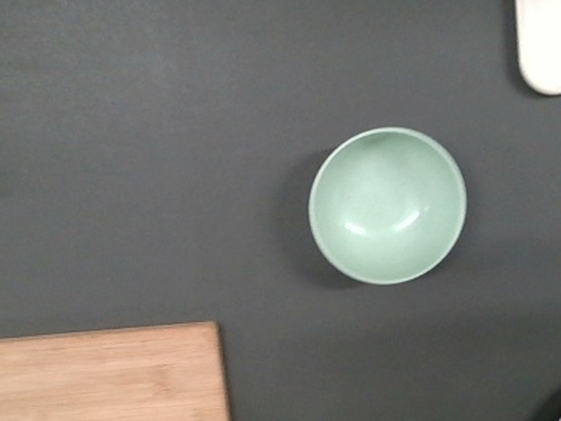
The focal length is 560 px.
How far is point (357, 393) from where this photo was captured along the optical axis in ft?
1.814

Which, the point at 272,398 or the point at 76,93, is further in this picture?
the point at 272,398

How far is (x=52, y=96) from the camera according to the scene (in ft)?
1.707

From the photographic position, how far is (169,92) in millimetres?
520

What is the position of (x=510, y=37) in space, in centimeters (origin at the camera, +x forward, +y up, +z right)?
(51.3, 15.8, 21.1)

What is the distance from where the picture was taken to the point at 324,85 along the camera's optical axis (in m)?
0.519

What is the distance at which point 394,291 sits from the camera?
541 mm

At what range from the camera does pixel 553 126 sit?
20.54 inches

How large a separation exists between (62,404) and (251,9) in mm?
414

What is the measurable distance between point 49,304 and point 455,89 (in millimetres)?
437

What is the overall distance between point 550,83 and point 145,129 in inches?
14.75

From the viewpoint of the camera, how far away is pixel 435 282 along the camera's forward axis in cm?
53.9

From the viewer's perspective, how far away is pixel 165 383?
1.761 ft

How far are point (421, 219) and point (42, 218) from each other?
1.163 feet

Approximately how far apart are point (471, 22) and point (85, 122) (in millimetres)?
362

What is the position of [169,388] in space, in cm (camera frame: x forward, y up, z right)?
(53.7, -17.5, -10.9)

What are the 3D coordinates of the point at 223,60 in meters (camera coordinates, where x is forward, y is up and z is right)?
(0.517, 0.132, -0.050)

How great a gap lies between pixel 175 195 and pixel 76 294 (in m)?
0.137

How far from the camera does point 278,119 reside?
0.522 m

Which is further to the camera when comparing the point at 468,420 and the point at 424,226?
the point at 468,420
